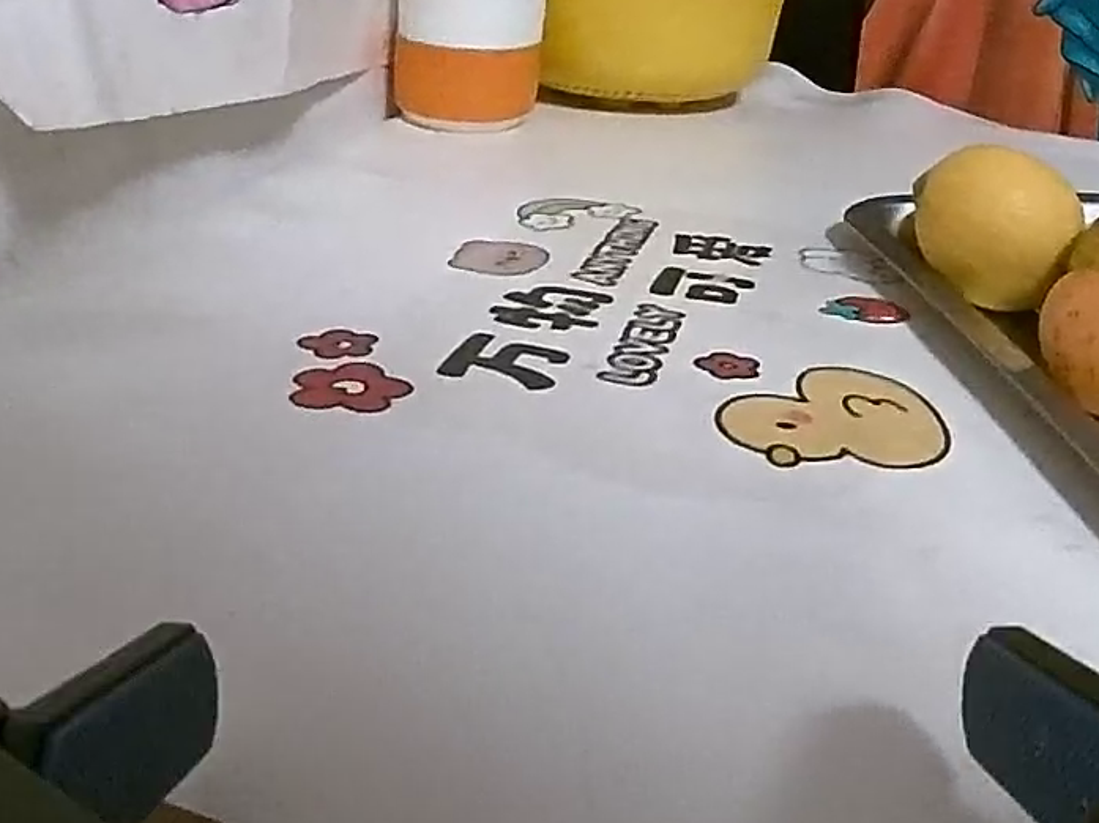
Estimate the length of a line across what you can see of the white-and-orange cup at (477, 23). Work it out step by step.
True span ≈ 8.0 cm
Edge pixels: (391, 21), (543, 25)
Apparent span = sqrt((543 - 391)^2 + (25 - 21)^2) = 152 px
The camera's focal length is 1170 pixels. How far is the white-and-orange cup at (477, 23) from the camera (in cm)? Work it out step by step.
Depth = focal length * true span / apparent span = 1170 * 8.0 / 152 = 61.6 cm
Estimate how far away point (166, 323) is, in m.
0.323
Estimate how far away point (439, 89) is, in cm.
59.9
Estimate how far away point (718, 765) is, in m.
0.175
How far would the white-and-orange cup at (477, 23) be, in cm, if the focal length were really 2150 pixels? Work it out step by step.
Depth = focal length * true span / apparent span = 2150 * 8.0 / 152 = 113.2 cm
